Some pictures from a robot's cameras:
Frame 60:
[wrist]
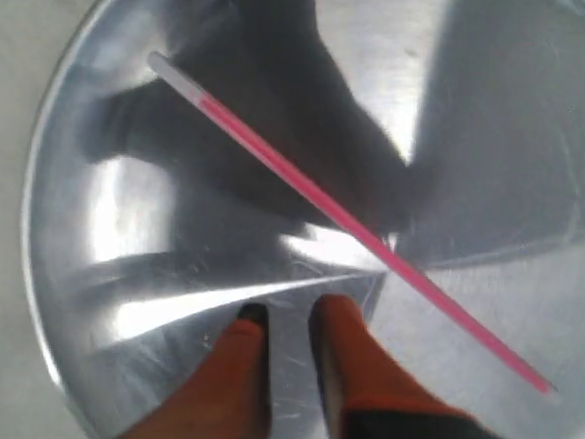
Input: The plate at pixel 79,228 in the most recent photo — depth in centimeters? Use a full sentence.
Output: From the look of it, the plate at pixel 79,228 in the most recent photo is 18.4 centimetres from the camera.
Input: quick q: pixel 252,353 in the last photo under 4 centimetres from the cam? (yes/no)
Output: no
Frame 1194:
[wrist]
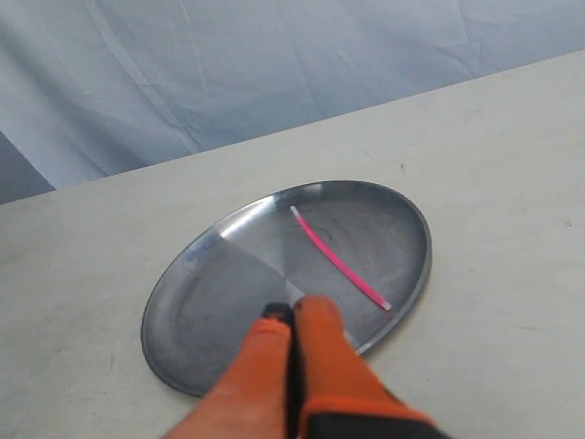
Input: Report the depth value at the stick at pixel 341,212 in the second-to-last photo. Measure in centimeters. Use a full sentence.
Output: The camera sees the stick at pixel 341,212 in the second-to-last photo at a depth of 18.0 centimetres.
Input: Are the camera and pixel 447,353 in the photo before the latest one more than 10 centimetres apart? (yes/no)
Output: yes
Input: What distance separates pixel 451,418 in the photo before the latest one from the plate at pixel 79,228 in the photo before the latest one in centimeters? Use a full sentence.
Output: Measured point to point, pixel 451,418 in the photo before the latest one and the plate at pixel 79,228 in the photo before the latest one are 15.3 centimetres apart.
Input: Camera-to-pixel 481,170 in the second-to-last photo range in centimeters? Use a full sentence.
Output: Looking through the camera, pixel 481,170 in the second-to-last photo is about 17.0 centimetres away.
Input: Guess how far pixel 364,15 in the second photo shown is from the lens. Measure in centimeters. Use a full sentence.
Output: Relative to the camera, pixel 364,15 in the second photo shown sits at a depth of 69.5 centimetres.
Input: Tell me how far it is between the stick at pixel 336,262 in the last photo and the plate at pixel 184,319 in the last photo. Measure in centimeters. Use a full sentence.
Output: The Euclidean distance from the stick at pixel 336,262 in the last photo to the plate at pixel 184,319 in the last photo measures 14.1 centimetres.
